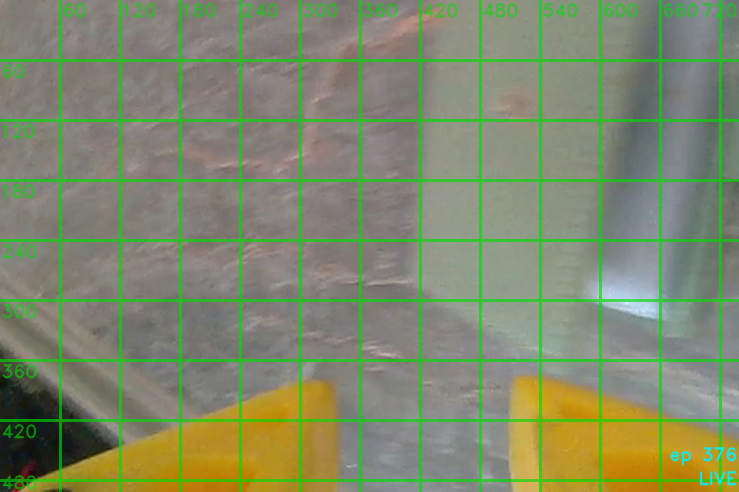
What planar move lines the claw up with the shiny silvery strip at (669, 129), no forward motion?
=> Go 6.2 cm to the right and 0.3 cm up.
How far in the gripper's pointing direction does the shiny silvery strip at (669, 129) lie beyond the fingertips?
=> Approx. 8.6 cm.
